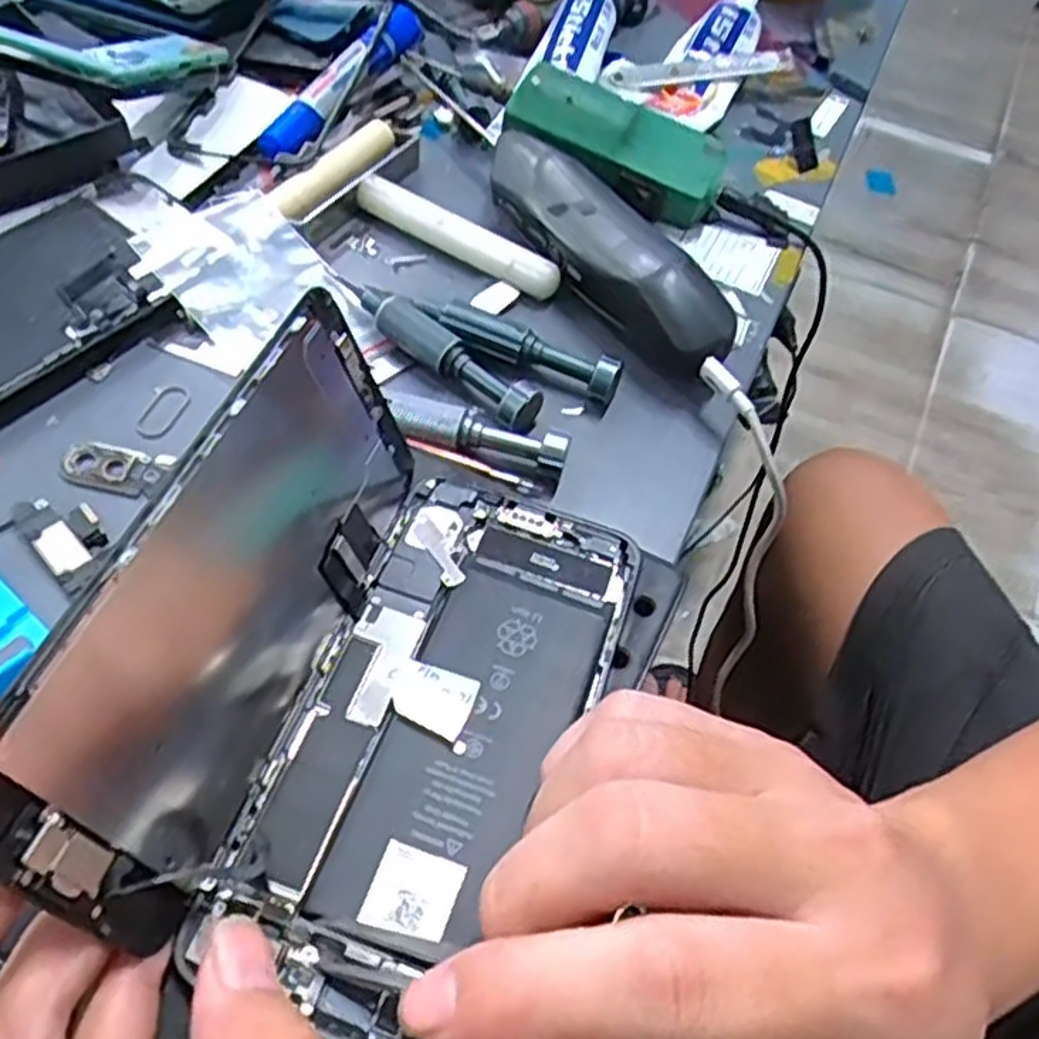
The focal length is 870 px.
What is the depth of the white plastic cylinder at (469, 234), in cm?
36.8
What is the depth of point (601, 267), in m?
0.343
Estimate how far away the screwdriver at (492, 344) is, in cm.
33.5
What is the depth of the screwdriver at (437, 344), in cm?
33.3
